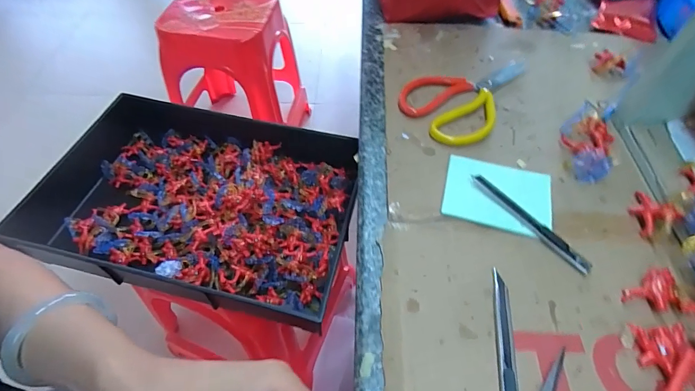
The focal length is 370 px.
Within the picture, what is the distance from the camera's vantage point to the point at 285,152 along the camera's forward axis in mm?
694

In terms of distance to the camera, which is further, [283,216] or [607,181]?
[283,216]

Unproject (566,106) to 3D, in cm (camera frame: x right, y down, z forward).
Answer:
(26.3, -10.6, 44.6)

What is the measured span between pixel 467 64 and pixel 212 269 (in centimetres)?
46.9

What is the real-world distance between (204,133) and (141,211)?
0.189 meters

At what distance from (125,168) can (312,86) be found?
1.207m

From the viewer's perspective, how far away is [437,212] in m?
0.349

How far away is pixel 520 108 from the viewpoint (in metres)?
0.445

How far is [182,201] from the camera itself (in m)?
0.620

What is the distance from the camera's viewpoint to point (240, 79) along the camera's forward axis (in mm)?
1094

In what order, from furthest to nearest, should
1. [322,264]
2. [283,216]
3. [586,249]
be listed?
1. [283,216]
2. [322,264]
3. [586,249]

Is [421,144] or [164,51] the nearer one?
[421,144]

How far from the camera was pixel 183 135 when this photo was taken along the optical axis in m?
0.741

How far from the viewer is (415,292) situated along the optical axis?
12.07 inches

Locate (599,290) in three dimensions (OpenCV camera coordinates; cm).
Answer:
(21.1, 7.9, 31.1)

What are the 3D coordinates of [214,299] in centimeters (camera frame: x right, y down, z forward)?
(-16.7, 13.0, 46.8)

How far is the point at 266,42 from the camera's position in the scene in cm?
108.1

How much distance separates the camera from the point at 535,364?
27.4cm

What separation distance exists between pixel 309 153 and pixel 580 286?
1.590 ft

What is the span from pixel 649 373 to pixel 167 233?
0.608 meters

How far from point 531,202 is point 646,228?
109 mm

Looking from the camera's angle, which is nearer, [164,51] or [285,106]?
[164,51]

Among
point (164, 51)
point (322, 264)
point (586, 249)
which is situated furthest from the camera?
point (164, 51)
